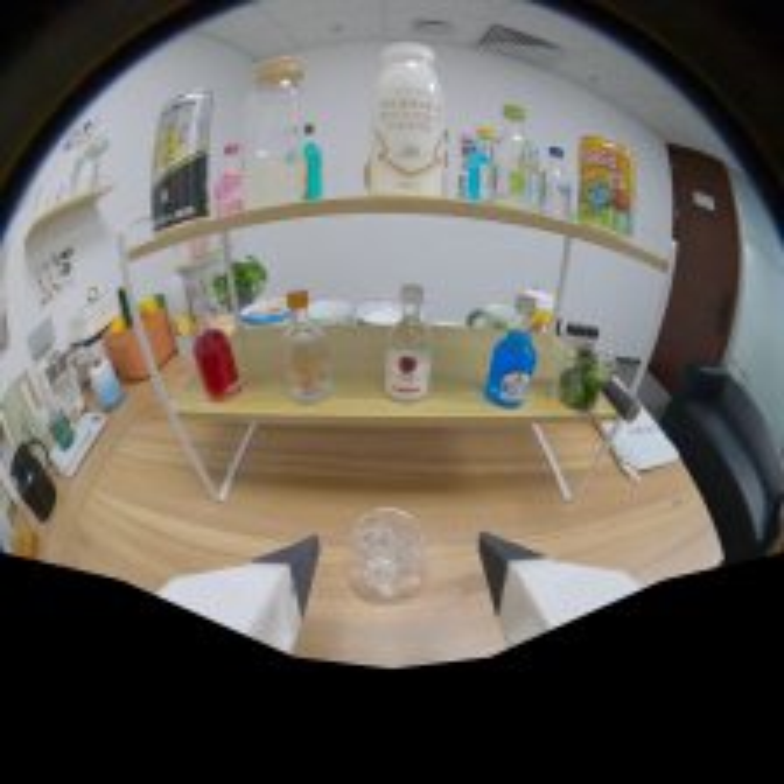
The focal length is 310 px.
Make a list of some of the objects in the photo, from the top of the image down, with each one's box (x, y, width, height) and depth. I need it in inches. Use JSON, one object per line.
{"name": "clear glass bottle", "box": [494, 105, 34, 101], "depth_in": 6.1}
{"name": "clear glass bottle", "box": [304, 122, 18, 78], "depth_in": 9.2}
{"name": "clear glass bottle", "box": [214, 144, 31, 73], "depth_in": 9.7}
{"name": "clear glass bottle", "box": [542, 147, 28, 73], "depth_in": 9.1}
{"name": "wooden two-tier shelf", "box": [119, 196, 557, 304], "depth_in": 13.4}
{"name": "red liquid bottle", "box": [189, 280, 53, 122], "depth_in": 9.4}
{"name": "clear glass bottle", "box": [385, 284, 45, 118], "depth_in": 9.6}
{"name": "clear glass bottle", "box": [284, 290, 48, 112], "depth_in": 9.3}
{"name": "blue bottle", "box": [486, 294, 53, 116], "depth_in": 9.5}
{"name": "clear glass cup", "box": [346, 508, 81, 94], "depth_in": 10.8}

